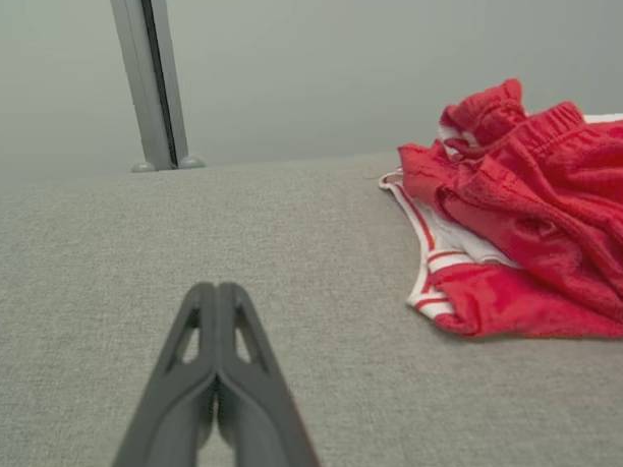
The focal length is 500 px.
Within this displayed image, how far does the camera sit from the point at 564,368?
230 mm

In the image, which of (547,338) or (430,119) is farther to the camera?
(430,119)

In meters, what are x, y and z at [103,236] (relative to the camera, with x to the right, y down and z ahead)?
(-0.138, 0.001, 0.315)

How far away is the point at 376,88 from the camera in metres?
0.69

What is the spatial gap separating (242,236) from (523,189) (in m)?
0.15

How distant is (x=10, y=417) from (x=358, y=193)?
0.852 feet

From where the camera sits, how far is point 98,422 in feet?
0.64

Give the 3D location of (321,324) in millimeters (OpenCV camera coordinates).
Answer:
(4, 44, 246)

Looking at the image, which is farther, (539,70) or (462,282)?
(539,70)

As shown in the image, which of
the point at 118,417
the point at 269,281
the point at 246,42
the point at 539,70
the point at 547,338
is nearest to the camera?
the point at 118,417

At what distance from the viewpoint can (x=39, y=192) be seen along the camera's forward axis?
0.39m

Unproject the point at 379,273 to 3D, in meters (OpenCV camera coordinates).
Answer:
(0.036, 0.021, 0.280)

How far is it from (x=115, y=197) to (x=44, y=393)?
19.9 centimetres

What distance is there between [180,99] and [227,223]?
39.9 centimetres

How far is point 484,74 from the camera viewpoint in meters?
0.69

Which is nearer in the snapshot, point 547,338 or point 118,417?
point 118,417

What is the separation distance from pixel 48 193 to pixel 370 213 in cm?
26.0

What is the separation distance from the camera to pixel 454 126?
34.6cm

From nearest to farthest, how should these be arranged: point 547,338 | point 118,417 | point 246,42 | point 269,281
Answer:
1. point 118,417
2. point 547,338
3. point 269,281
4. point 246,42

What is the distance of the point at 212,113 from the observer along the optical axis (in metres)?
0.68

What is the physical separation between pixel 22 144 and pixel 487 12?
0.63m

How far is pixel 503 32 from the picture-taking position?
666 millimetres

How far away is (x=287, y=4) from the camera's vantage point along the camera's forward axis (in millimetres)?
621
